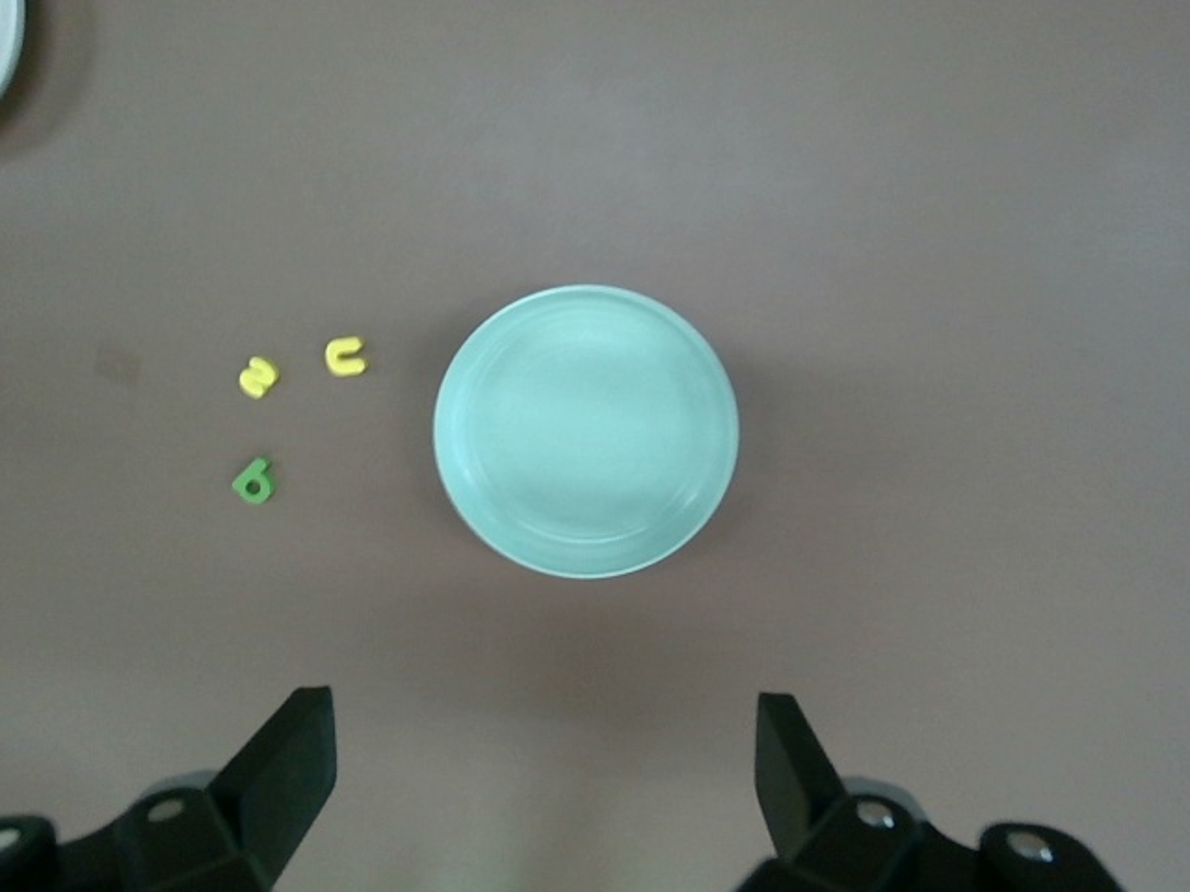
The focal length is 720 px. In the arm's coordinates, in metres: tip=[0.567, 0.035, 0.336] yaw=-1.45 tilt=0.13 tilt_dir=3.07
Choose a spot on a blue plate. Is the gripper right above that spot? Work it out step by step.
Blue plate: at (588, 422)
Going straight down, the gripper lands at: (590, 416)
Gap right in the image ≈ -0.001 m
Gap up in the image ≈ -0.005 m
Image right, in the arm's axes = (cos(yaw), sin(yaw)) = (cos(-1.45), sin(-1.45)) = (0.121, -0.993)
Image up, in the arm's axes = (-sin(yaw), cos(yaw)) = (0.993, 0.121)
Move = gap right · image right + gap up · image up = -0.001 · (0.121, -0.993) + (-0.005) · (0.993, 0.121) = (-0.005, 0.000) m
Target = tip + move = (0.567, 0.035) + (-0.005, 0.000) = (0.562, 0.035) m
Distance to move = √((-0.005)² + 0.000²) = 0.005 m
Lined up (within 0.02 m)? 0.005 < 0.02, so yes
